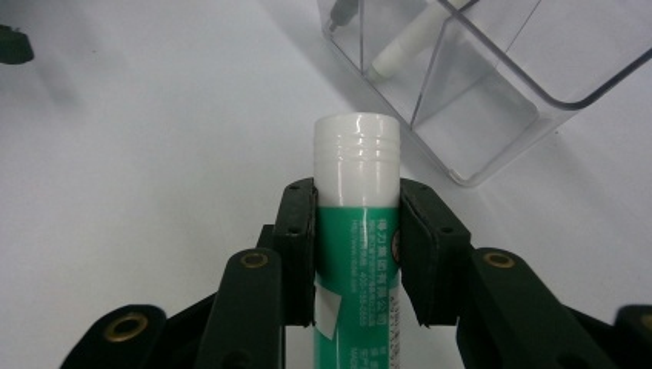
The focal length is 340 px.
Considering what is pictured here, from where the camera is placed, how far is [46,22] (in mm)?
228

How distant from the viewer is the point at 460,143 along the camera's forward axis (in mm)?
146

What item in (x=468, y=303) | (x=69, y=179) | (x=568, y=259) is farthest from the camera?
(x=69, y=179)

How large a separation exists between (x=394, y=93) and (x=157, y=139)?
0.448 ft

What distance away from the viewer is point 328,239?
77 mm

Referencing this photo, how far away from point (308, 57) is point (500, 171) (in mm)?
123

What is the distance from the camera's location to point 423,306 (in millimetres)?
72

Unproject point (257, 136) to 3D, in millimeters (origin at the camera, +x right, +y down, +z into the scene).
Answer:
(-38, -27, 187)

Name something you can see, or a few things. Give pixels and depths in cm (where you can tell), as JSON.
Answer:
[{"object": "white pen", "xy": [400, 46], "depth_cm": 13.1}, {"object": "clear organizer", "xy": [494, 85]}]

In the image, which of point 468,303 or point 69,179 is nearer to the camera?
point 468,303

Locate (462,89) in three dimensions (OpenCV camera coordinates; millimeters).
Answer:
(47, -32, 113)

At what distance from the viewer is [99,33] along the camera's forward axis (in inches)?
8.67

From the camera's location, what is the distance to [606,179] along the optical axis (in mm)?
161

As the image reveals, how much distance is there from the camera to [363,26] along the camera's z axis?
0.152 meters

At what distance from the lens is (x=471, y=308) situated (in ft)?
0.215

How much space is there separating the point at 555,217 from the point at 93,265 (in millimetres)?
238

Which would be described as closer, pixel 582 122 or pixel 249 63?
pixel 582 122

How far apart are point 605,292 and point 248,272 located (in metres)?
0.167
